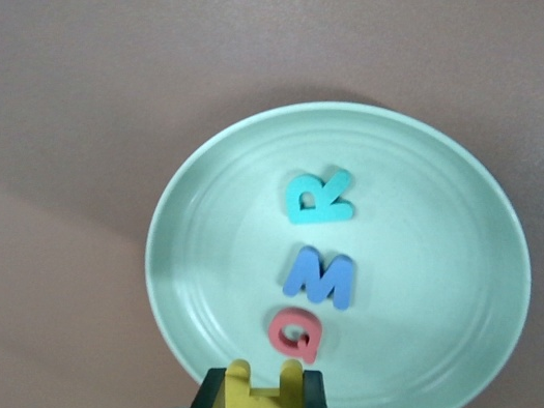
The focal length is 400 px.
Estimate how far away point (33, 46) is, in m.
0.209
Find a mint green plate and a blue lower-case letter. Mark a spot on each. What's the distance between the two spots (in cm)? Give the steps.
Mint green plate: at (429, 326), depth ≈ 23.3 cm
Blue lower-case letter: at (335, 282), depth ≈ 22.3 cm
Gap in the image plane ≈ 6.2 cm
Depth gap = 23.3 - 22.3 = 1.0 cm
Total distance = √(gap in the image plane² + depth gap²) = √(6.2² + 1.0²) = 6.3 cm
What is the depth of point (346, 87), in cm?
19.4
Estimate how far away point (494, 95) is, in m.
0.185
